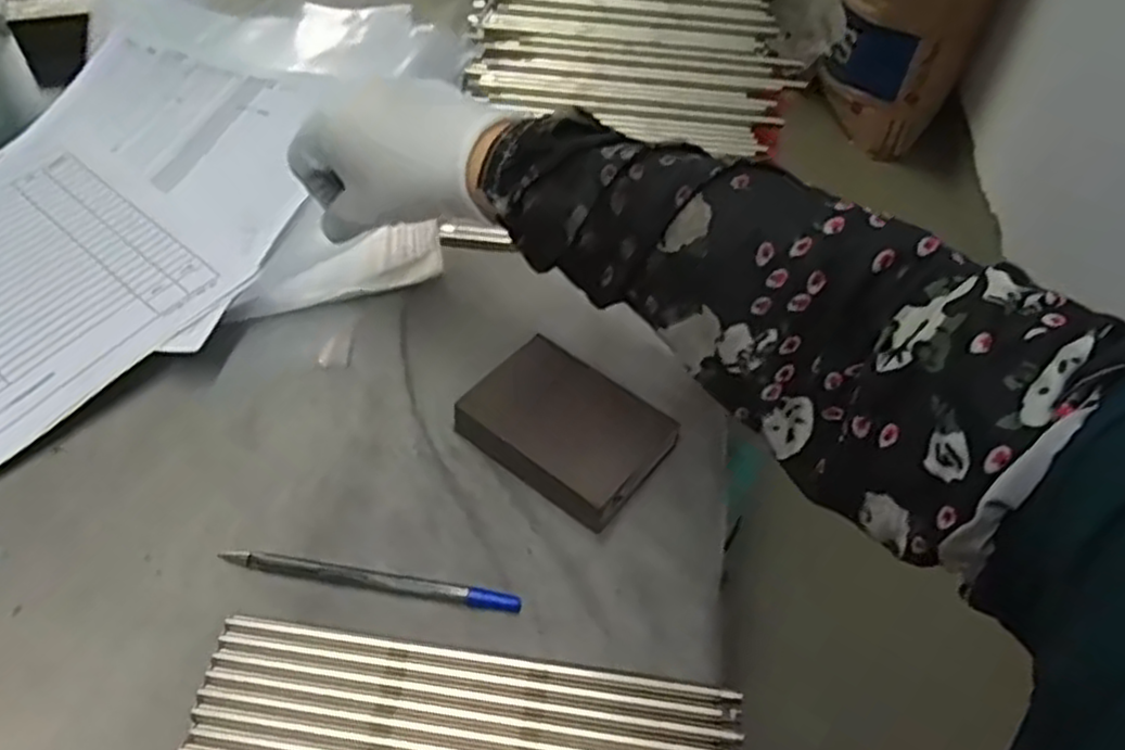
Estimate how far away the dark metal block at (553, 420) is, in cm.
41.5
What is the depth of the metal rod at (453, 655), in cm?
35.1
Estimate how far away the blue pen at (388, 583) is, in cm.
37.2
